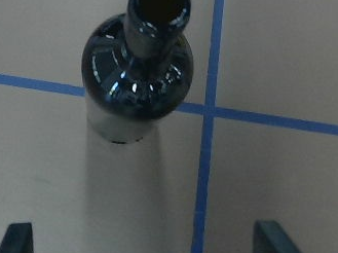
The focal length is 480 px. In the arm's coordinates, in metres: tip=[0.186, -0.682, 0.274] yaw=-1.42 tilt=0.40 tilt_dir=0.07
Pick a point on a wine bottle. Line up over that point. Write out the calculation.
Wine bottle: pixel (139, 75)
Where the gripper would land: (108, 226)
Gap right in the image ≈ 0.010 m
Gap up in the image ≈ 0.083 m
Image right, in the arm's axes = (cos(yaw), sin(yaw)) = (cos(-1.42), sin(-1.42)) = (0.150, -0.989)
Image up, in the arm's axes = (-sin(yaw), cos(yaw)) = (0.989, 0.150)
Move = gap right × image right + gap up × image up = 0.010 × (0.150, -0.989) + 0.083 × (0.989, 0.150) = (0.084, 0.003) m
New position = tip + move = (0.186, -0.682) + (0.084, 0.003) = (0.270, -0.679) m
Length of the move = √(0.084² + 0.003²) = 0.084 m
Lined up already (within 0.02 m)? 0.084 ≥ 0.02, so no
